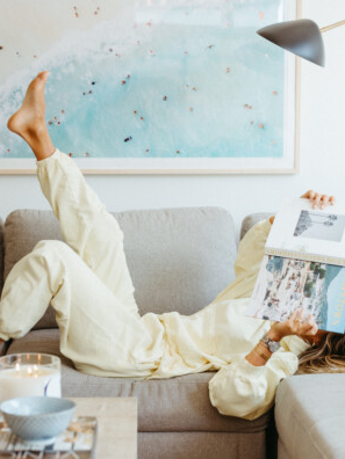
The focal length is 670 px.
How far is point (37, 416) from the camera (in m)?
1.149
